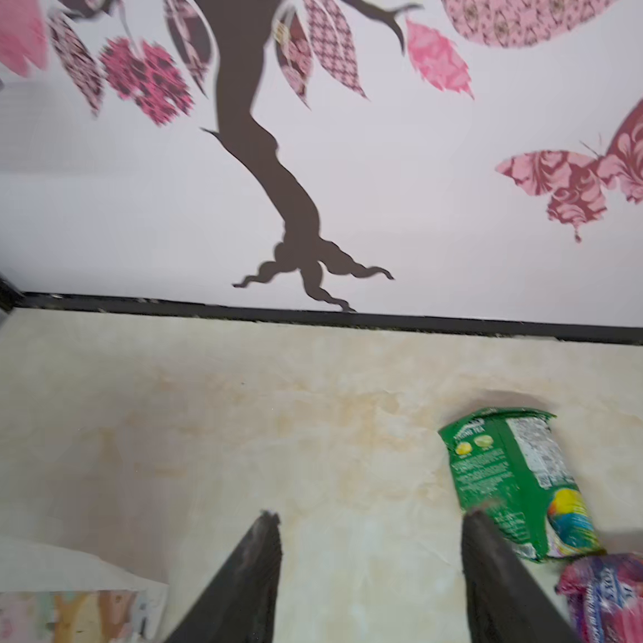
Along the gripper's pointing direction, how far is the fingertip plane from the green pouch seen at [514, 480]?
206 millimeters
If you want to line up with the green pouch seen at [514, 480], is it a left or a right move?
right
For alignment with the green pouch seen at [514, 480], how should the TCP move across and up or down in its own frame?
right 143 millimeters; down 212 millimeters
